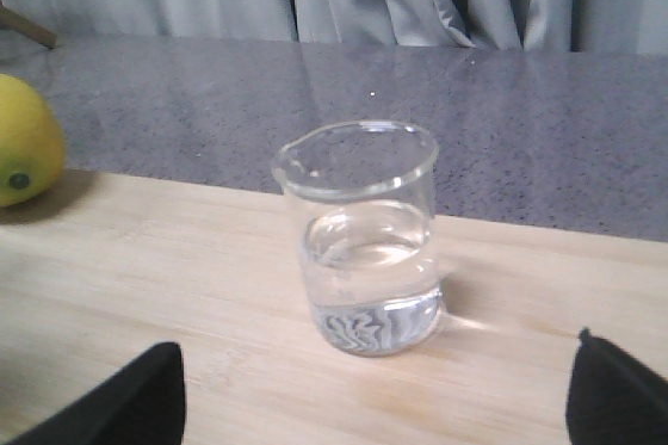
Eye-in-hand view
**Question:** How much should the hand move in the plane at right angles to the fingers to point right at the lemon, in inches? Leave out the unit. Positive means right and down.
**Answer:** (-6.6, -0.5)

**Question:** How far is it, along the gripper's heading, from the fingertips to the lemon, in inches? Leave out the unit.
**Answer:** 7.1

